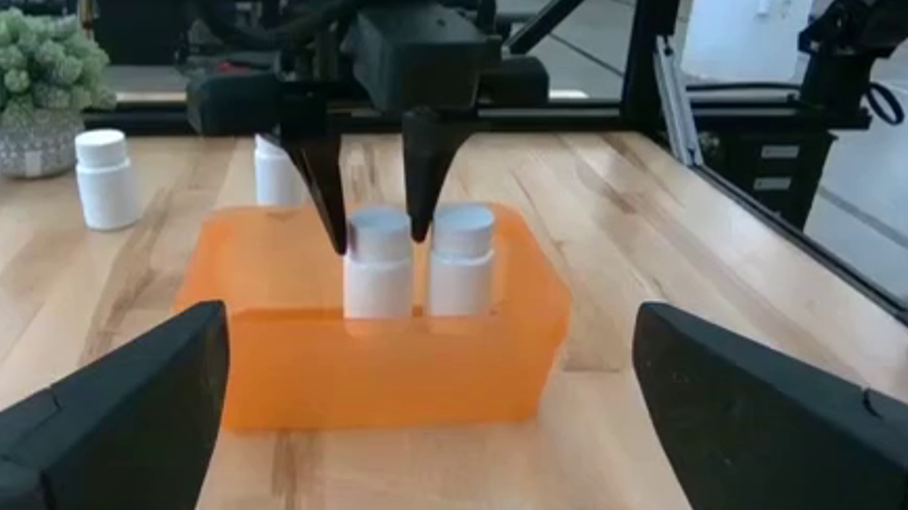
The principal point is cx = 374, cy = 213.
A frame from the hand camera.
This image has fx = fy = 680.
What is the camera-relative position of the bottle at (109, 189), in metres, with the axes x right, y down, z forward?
(-0.213, -0.019, 0.544)
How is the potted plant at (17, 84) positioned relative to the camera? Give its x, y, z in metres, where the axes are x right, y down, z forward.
(-0.312, -0.113, 0.590)
